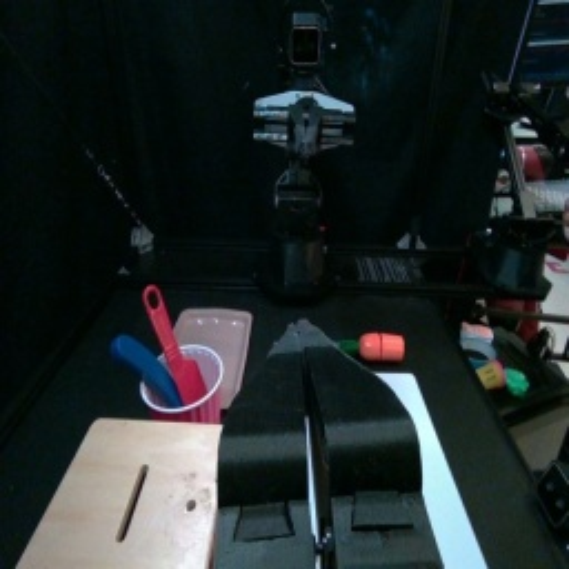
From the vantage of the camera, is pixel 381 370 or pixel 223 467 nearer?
pixel 223 467

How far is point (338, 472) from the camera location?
7.4cm

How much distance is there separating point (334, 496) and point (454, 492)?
14.91 inches

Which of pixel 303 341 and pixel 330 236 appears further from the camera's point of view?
pixel 330 236

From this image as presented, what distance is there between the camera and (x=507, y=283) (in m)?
0.687

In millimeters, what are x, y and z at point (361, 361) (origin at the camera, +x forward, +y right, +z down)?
(603, 133, 99)

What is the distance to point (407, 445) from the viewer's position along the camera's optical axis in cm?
7.2

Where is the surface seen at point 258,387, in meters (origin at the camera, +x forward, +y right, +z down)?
(0.094, -0.007, 0.021)

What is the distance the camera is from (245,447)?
0.249 ft

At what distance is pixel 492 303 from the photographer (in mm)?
735

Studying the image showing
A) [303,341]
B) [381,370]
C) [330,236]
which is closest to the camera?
[303,341]

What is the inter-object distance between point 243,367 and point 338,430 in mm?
514

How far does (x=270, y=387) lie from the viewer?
94 mm

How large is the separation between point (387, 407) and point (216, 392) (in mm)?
378

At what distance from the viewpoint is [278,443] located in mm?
78

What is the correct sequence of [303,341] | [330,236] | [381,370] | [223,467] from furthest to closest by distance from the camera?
[330,236] > [381,370] > [303,341] > [223,467]

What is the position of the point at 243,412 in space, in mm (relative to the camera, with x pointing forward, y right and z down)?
(86, -10, 24)

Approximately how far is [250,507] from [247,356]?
0.544 meters

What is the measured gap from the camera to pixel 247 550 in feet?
0.214

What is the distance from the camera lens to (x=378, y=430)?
0.244ft
